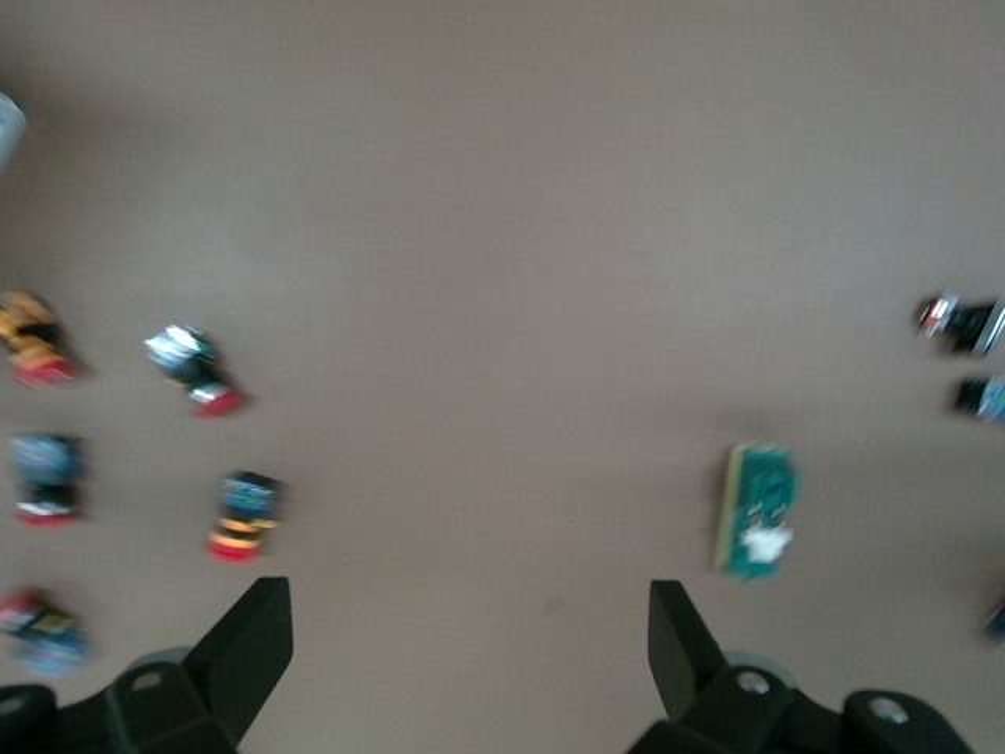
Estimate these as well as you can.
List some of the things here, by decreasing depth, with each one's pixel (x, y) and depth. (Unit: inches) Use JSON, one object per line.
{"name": "small toy figure", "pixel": [975, 327], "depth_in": 22.4}
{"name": "small toy figure", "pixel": [52, 640], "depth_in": 21.7}
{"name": "small toy figure", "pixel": [762, 483], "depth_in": 21.6}
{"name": "small toy figure", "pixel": [248, 498], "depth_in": 21.1}
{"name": "small toy figure", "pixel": [47, 467], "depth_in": 20.9}
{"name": "small toy figure", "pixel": [187, 358], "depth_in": 20.8}
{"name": "small toy figure", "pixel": [32, 333], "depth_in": 20.5}

